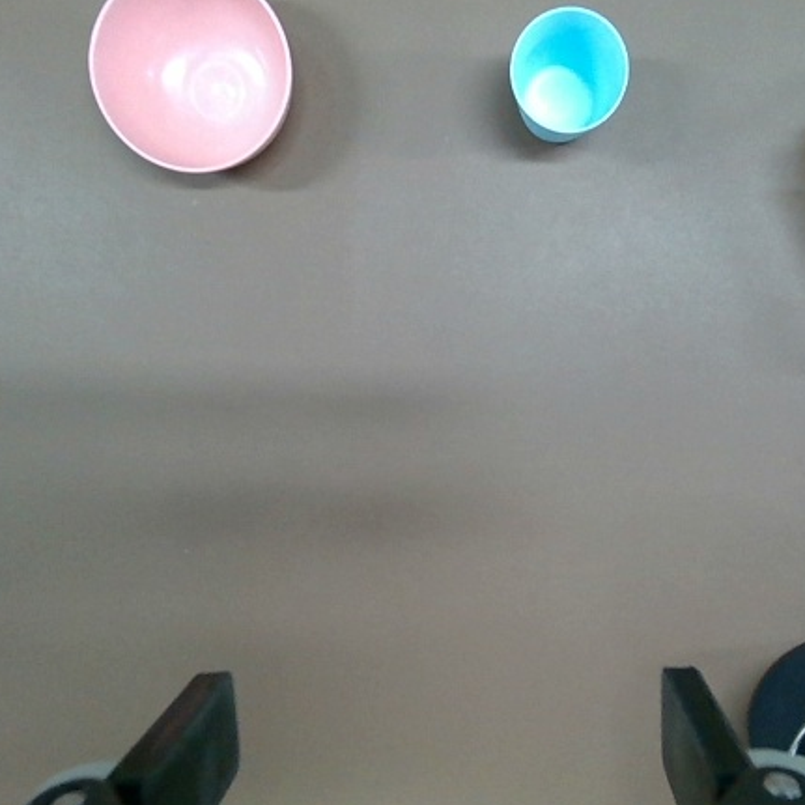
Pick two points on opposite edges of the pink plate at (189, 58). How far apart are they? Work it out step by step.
Real span ≈ 13.7 cm
Opposite edges: (90, 68), (290, 68)
Apparent span = 290 − 90 = 200 px
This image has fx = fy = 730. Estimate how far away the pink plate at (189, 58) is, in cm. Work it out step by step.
Distance = focal length × real span / apparent span = 730 × 13.7 / 200 = 50.0 cm
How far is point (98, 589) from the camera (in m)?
0.597
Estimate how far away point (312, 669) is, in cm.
61.1
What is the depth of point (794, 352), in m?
0.577
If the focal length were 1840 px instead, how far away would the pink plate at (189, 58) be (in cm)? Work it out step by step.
Distance = focal length × real span / apparent span = 1840 × 13.7 / 200 = 126.0 cm
